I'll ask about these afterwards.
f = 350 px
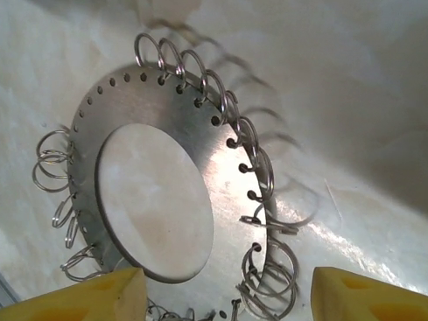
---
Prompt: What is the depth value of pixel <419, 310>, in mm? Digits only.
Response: 67

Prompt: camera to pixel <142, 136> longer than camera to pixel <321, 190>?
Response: Yep.

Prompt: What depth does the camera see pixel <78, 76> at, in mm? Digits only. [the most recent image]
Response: 198

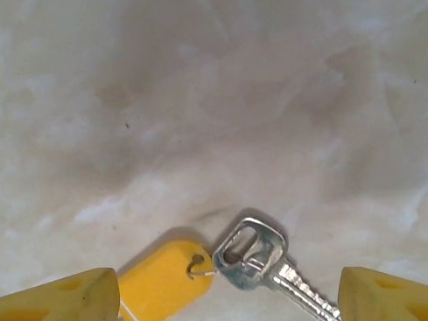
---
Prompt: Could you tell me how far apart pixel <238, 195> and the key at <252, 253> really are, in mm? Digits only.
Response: 21

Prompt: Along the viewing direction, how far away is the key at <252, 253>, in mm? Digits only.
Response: 120

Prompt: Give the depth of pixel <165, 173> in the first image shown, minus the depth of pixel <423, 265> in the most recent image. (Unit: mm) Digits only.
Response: 60

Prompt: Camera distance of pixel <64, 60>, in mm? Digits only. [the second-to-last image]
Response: 202

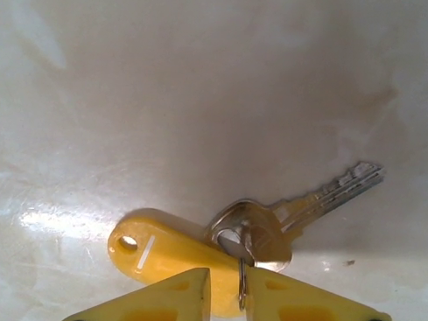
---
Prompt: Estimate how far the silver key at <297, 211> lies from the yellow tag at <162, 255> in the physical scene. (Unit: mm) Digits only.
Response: 42

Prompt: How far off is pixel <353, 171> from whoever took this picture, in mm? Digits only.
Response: 94

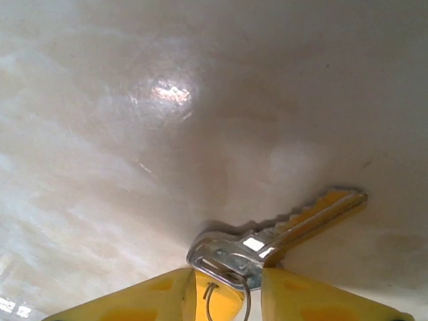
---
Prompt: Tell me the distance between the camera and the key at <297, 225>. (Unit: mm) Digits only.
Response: 78

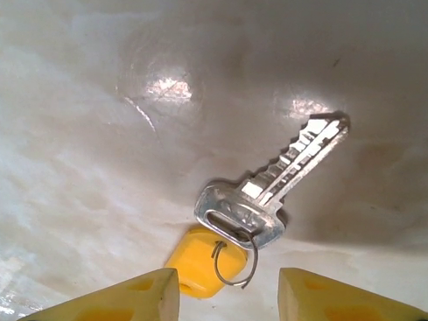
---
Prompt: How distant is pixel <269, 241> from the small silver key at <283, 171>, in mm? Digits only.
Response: 28

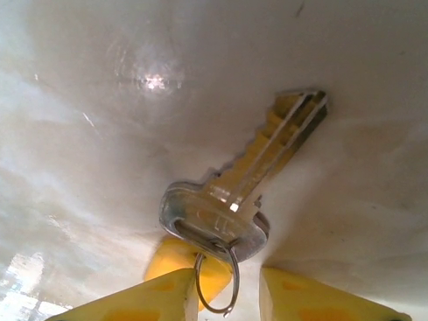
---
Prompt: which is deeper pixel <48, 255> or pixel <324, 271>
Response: pixel <48, 255>

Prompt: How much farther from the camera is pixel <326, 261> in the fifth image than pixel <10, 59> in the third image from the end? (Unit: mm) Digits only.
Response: 29

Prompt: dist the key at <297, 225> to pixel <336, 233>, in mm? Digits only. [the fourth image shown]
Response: 9

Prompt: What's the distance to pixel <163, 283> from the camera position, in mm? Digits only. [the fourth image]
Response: 82

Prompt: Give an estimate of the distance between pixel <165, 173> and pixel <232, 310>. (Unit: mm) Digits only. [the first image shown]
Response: 74

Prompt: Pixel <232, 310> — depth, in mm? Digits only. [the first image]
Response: 165

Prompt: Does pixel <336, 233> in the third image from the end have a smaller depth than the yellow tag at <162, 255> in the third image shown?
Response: Yep.

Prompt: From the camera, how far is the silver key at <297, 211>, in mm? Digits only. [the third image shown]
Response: 99

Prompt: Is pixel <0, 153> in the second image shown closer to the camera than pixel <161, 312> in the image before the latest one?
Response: Nope.

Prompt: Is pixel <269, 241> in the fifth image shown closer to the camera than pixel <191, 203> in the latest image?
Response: Nope.

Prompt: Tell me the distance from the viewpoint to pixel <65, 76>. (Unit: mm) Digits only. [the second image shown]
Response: 119

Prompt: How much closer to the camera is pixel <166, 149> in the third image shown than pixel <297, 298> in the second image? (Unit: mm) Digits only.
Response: 23

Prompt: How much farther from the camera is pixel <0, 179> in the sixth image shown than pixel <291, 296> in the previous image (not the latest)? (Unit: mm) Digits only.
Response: 21

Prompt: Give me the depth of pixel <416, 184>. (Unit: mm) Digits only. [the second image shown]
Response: 111

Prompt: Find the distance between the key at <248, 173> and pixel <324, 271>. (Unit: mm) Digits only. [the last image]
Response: 36

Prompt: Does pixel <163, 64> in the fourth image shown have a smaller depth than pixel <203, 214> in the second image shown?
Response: Yep.

